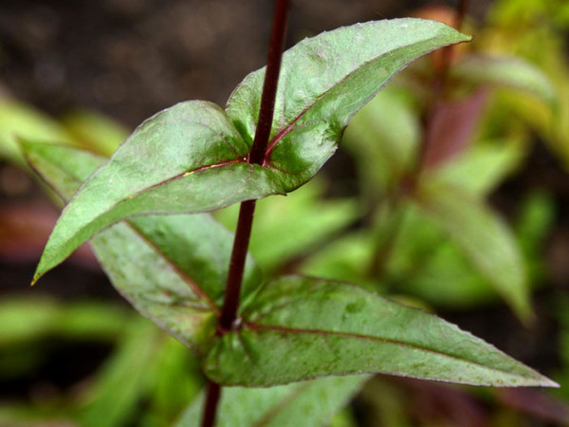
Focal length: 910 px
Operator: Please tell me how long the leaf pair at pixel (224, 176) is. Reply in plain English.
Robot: Approximately 13.5 centimetres.
